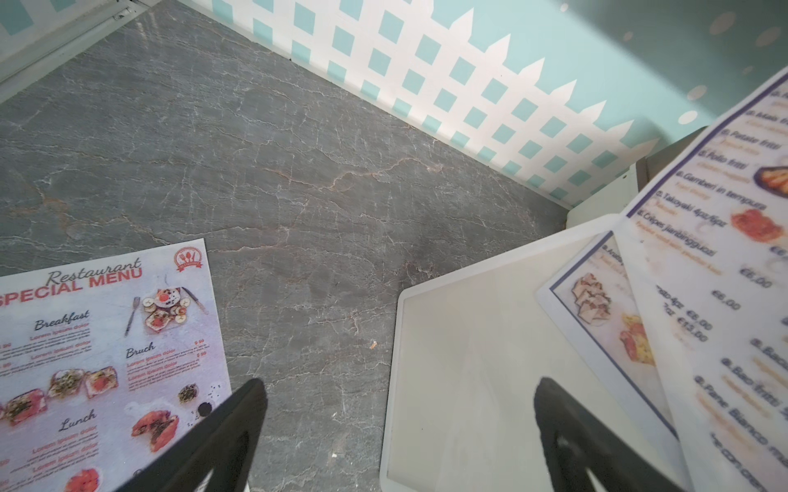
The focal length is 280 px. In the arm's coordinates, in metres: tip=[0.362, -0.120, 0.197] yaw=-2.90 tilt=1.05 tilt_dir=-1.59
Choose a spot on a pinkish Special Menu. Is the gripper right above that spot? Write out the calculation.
Pinkish Special Menu: pixel (113, 366)
Where the gripper would land: (310, 403)
Gap right in the picture: about -0.146 m
Gap up in the picture: about 0.022 m
Picture right, in the arm's axes = (cos(yaw), sin(yaw)) = (cos(-2.90), sin(-2.90)) = (-0.971, -0.239)
Picture up, in the arm's axes = (-sin(yaw), cos(yaw)) = (0.239, -0.971)
Move = gap right * picture right + gap up * picture up = -0.146 * (-0.971, -0.239) + 0.022 * (0.239, -0.971) = (0.147, 0.014) m
Goal = tip + move = (0.362, -0.120) + (0.147, 0.014) = (0.509, -0.106) m
Distance to move = sqrt(0.147^2 + 0.014^2) = 0.148 m
Lined up (within 0.02 m)? 0.148 >= 0.02, so no
